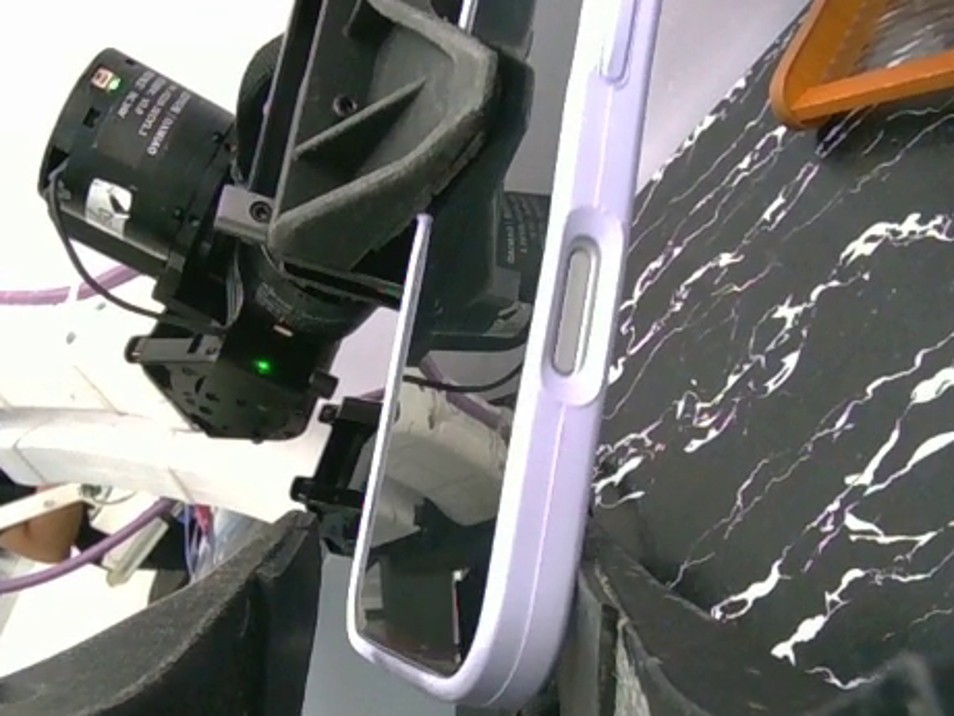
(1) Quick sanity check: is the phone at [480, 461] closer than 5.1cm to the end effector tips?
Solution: Yes
